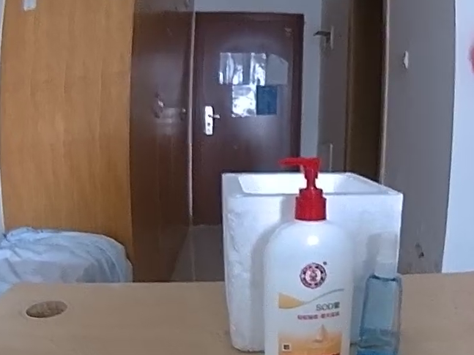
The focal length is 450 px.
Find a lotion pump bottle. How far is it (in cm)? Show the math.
Location: (307, 252)
Edge pixels: (264, 262), (352, 262)
Span in pixels = 352 - 264 = 88 px
Real span ≈ 7.5 cm
Distance = focal length · real span / span in pixels = 450 · 7.5 / 88 = 38.4 cm
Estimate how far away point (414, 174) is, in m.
2.102
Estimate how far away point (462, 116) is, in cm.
169.6
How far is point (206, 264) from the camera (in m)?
3.088
